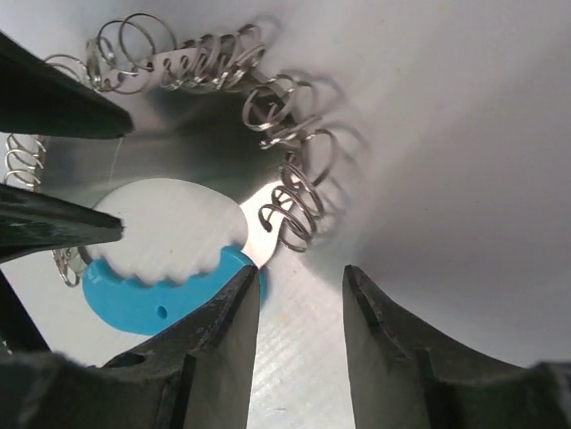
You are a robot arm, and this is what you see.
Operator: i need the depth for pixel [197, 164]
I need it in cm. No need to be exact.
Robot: 18
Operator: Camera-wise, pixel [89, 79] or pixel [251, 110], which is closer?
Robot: pixel [251, 110]
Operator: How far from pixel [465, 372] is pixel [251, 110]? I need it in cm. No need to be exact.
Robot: 12
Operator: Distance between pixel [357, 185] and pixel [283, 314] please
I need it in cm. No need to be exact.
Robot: 6
